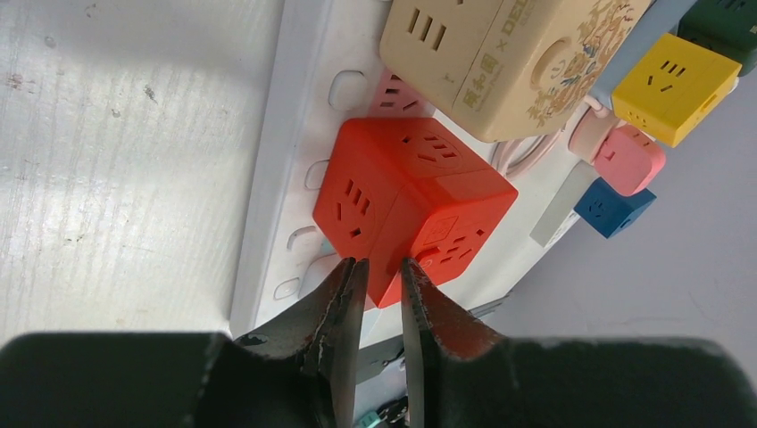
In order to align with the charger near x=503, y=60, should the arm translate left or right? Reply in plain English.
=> The answer is right.
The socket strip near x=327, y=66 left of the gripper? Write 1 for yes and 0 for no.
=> 1
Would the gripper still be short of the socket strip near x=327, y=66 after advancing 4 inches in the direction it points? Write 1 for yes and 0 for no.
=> 0
